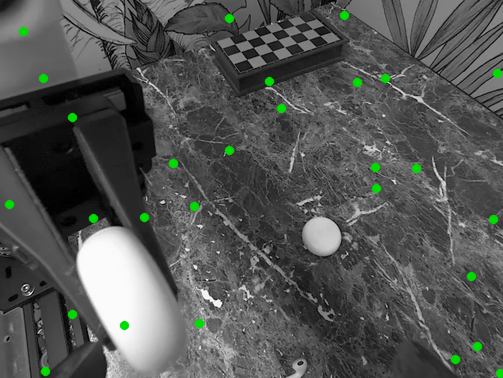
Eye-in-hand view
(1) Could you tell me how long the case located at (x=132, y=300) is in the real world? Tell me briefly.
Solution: Probably 4.8 cm.
